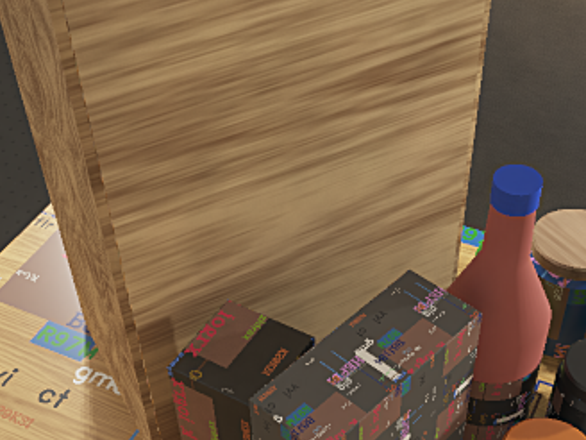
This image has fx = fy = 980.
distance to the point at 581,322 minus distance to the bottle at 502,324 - 0.200m
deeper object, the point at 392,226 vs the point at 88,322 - The point at 88,322
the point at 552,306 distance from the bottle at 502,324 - 0.212m
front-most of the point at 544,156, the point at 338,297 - The point at 338,297
